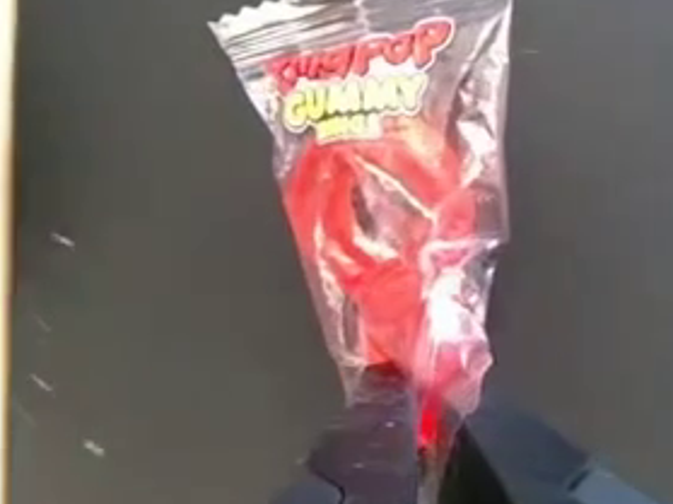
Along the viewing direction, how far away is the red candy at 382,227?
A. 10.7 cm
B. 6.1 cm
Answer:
A.
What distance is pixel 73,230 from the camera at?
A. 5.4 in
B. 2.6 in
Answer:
A.
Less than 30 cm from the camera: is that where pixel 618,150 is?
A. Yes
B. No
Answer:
A.
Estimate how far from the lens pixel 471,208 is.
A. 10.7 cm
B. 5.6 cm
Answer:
A.
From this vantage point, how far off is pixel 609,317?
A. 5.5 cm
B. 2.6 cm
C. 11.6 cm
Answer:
C.
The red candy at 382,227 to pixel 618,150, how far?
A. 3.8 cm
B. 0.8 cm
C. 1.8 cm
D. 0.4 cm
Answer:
A.
